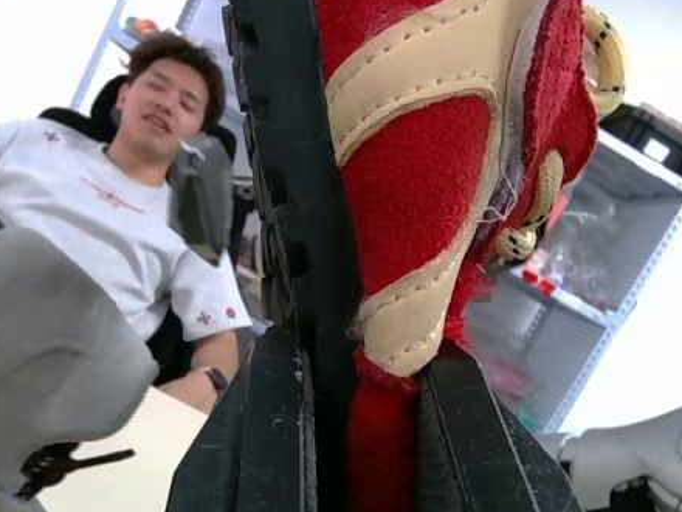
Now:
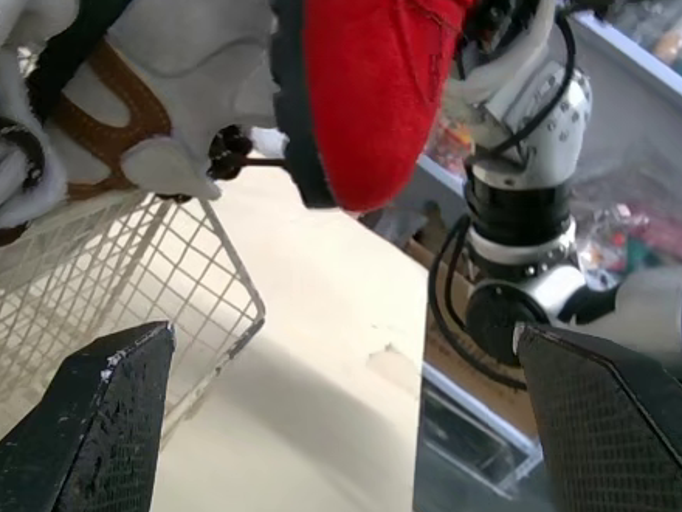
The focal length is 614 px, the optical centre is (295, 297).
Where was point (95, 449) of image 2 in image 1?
on the gripper
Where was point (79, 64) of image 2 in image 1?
out of view
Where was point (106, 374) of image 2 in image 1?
on the gripper
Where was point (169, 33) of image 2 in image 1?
out of view
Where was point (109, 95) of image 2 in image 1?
out of view
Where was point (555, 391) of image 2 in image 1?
on the gripper
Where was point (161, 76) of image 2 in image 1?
out of view
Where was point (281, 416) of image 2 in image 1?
out of view
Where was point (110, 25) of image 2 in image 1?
out of view
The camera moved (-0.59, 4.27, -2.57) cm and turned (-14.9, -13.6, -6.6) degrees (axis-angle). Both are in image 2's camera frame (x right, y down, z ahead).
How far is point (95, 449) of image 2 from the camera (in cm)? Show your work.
Match in image 1: it moves with the camera, so can't triangulate
Depth by eye: about 6.7 cm
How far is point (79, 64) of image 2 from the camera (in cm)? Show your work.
Match in image 1: out of view, so can't triangulate
Depth by eye: about 17.3 cm
